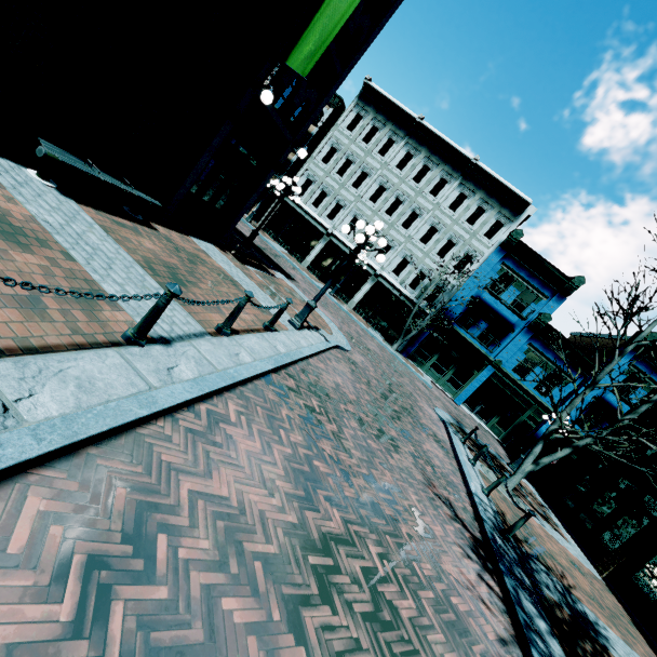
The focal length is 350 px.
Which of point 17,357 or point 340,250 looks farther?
point 340,250

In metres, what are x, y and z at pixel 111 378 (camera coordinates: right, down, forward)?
(-2.06, 0.48, 3.24)

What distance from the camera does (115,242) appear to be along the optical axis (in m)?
5.81

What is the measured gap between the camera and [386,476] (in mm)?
6267

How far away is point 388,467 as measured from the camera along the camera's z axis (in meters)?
6.67

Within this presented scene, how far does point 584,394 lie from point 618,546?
18.4 ft

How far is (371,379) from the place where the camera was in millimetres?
11926

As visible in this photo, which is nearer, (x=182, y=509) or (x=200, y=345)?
(x=182, y=509)

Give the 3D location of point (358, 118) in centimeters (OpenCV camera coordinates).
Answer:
(226, -1609, 2662)

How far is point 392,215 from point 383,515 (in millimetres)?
24332

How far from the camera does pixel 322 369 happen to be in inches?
350

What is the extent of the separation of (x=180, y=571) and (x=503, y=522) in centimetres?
883

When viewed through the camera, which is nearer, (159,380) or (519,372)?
(159,380)

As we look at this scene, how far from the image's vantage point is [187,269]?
7388mm

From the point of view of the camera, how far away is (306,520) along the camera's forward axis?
3.79m

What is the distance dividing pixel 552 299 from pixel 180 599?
2680cm

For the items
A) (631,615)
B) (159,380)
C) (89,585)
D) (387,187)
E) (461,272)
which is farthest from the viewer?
(387,187)

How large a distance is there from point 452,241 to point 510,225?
13.0 feet

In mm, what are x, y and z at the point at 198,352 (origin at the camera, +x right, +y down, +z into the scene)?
(-1816, 338, 4780)

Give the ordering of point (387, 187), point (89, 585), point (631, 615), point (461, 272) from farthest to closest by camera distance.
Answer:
point (387, 187)
point (461, 272)
point (631, 615)
point (89, 585)

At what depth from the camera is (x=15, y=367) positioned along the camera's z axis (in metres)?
2.62

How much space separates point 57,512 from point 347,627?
2544 millimetres

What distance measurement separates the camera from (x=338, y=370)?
32.7 feet
